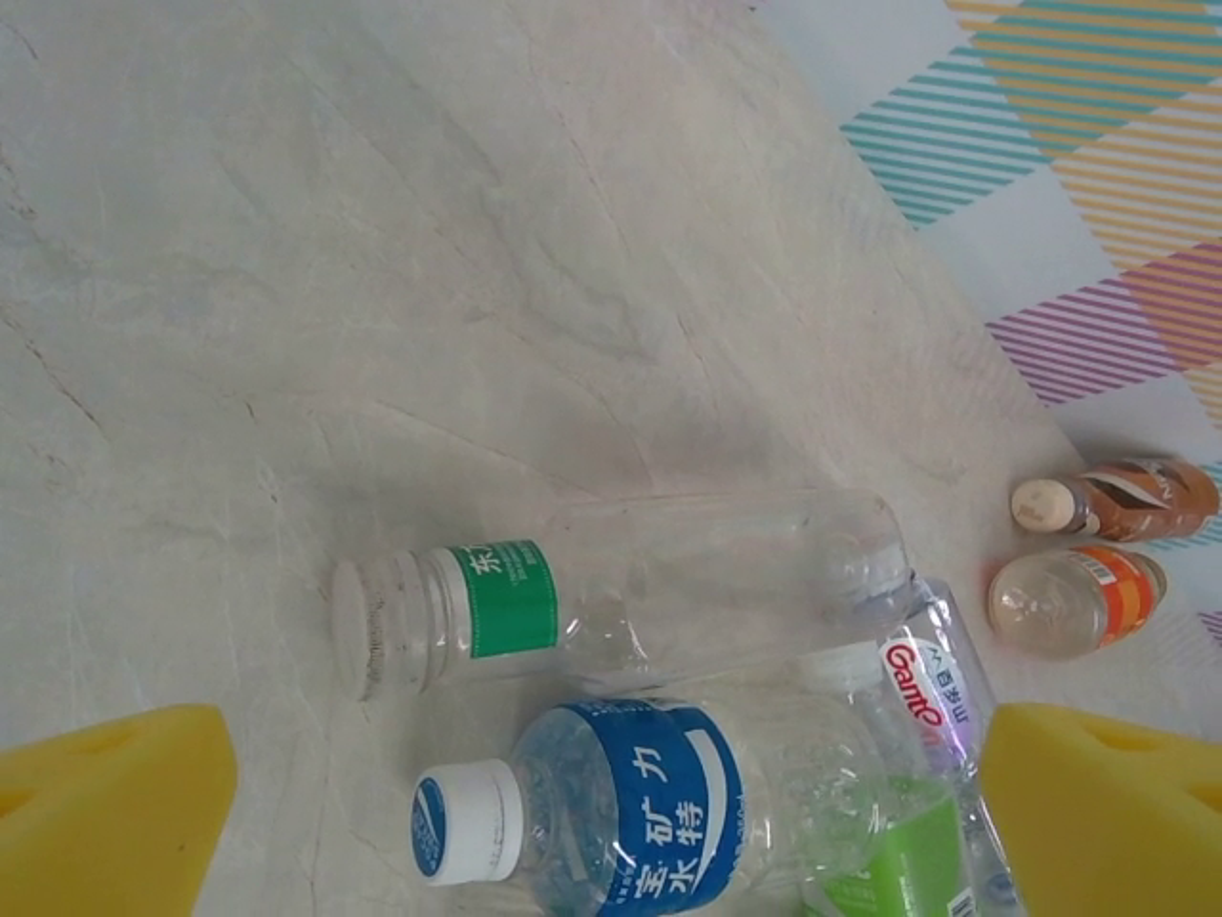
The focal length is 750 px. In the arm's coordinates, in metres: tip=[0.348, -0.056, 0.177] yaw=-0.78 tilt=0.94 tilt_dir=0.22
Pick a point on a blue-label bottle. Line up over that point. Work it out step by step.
Blue-label bottle: pixel (613, 805)
Spot straight below the gripper: (271, 713)
Error right in the picture ≈ 0.076 m
Error up in the picture ≈ -0.024 m
Picture right, in the arm's axes = (cos(yaw), sin(yaw)) = (cos(-0.78), sin(-0.78)) = (0.711, -0.703)
Picture up, in the arm's axes = (-sin(yaw), cos(yaw)) = (0.703, 0.711)
Move = error right × picture right + error up × picture up = 0.076 × (0.711, -0.703) + (-0.024) × (0.703, 0.711) = (0.037, -0.070) m
New position = tip + move = (0.348, -0.056) + (0.037, -0.070) = (0.385, -0.126) m
Length of the move = √(0.037² + (-0.070)²) = 0.079 m
Already lined up (within 0.02 m)? 0.079 ≥ 0.02, so no
